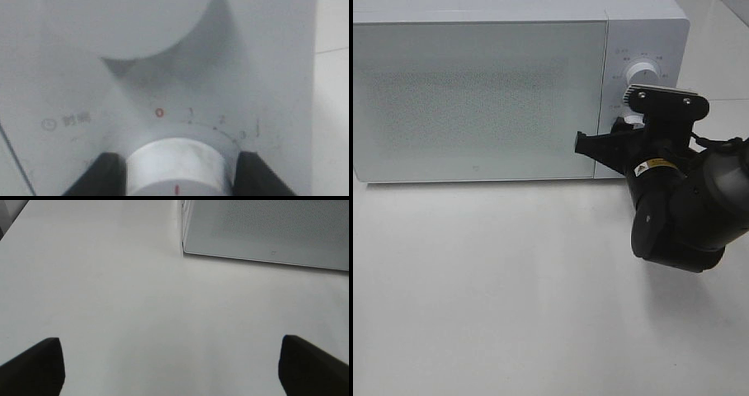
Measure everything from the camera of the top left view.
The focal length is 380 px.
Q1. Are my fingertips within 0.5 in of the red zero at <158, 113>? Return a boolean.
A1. false

